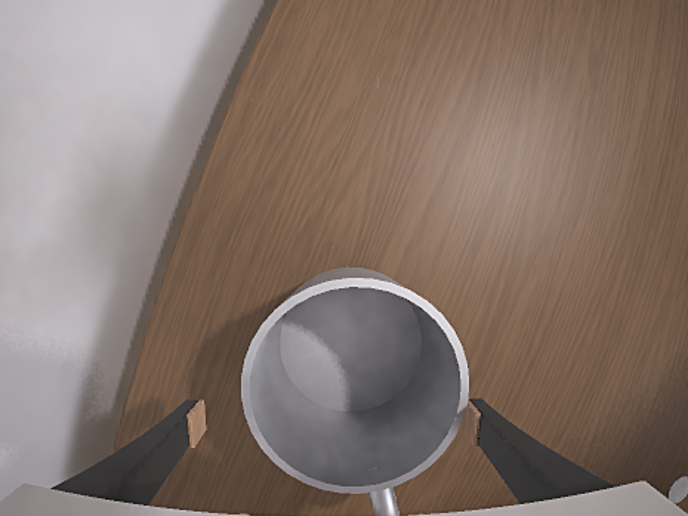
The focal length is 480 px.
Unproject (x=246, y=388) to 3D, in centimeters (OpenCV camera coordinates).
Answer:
(-3.3, 4.5, 15.9)

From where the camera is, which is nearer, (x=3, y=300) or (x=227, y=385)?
(x=3, y=300)

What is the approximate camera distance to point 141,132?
230mm

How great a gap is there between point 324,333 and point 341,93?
126 millimetres

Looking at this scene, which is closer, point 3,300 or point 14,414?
point 3,300

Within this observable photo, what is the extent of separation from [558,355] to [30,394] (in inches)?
11.14

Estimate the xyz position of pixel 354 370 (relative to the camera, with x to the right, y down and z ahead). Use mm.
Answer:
(6, 58, 243)

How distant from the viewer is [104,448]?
0.332 m

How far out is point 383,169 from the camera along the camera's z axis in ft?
0.804

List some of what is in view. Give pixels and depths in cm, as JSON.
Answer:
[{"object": "mug", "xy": [355, 385], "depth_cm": 24.3}, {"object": "coin", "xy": [679, 490], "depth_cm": 24.9}]

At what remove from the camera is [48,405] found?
22.1 cm

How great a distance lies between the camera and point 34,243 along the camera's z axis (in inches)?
6.71

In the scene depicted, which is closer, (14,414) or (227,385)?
(14,414)

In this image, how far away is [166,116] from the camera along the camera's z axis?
25.2 cm

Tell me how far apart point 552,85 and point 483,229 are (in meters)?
0.096

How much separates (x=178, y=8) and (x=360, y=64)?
0.331 ft

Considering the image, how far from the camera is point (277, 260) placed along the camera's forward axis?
24.6 cm

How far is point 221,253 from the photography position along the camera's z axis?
0.245m
